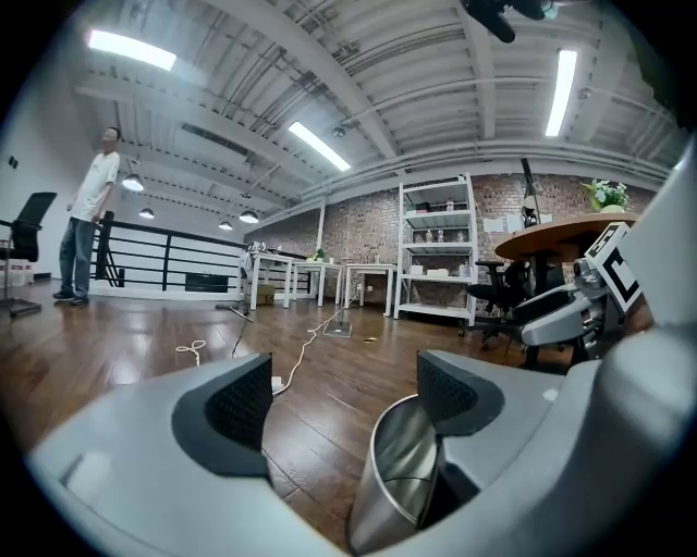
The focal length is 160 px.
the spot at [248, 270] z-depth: 1.95 metres
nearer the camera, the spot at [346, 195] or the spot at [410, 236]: The spot at [410, 236]
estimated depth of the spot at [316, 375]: 0.71 metres
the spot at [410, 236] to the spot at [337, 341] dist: 2.24 metres
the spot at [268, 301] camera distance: 2.47 metres
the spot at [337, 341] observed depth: 1.21 metres
